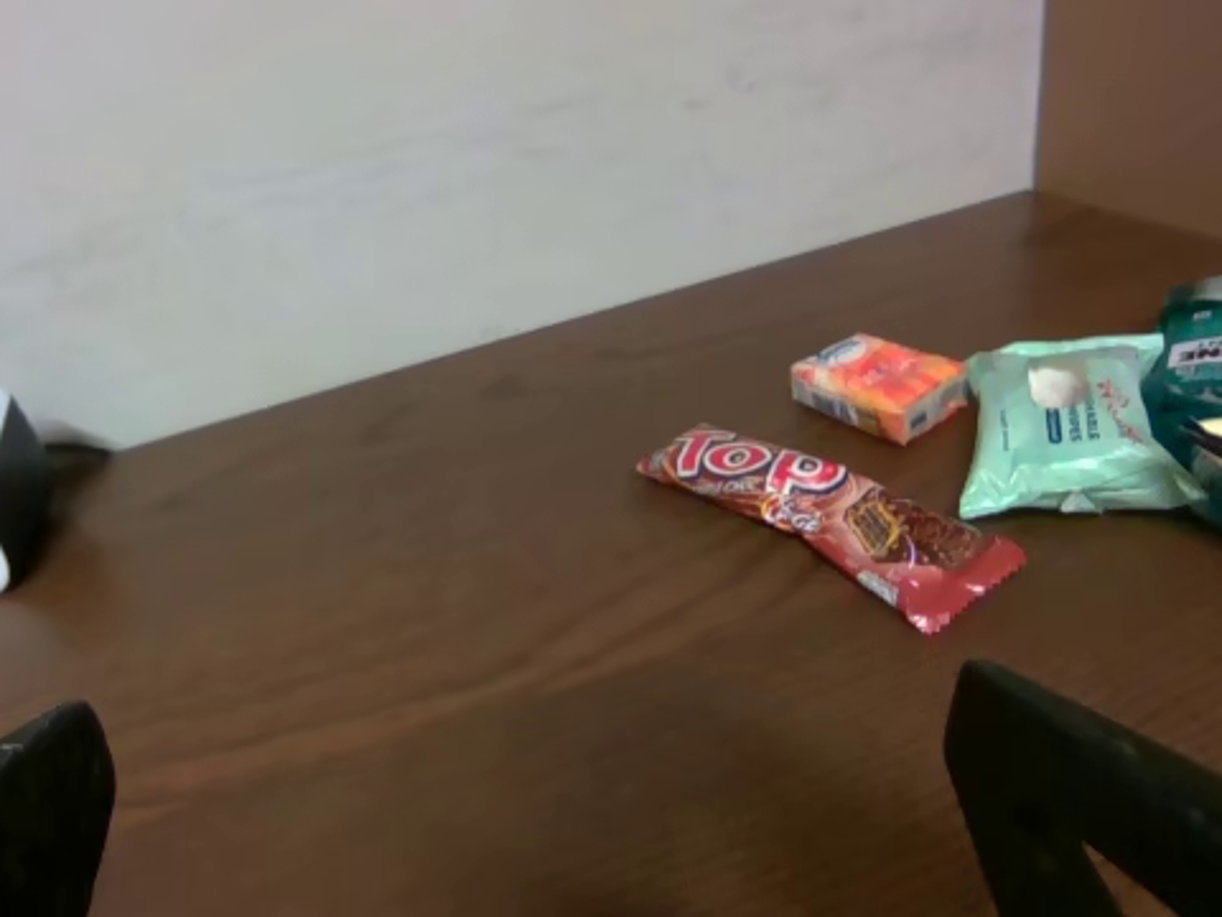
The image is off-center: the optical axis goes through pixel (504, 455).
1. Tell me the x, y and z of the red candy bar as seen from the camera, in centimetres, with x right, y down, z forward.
13.7, 2.7, 34.3
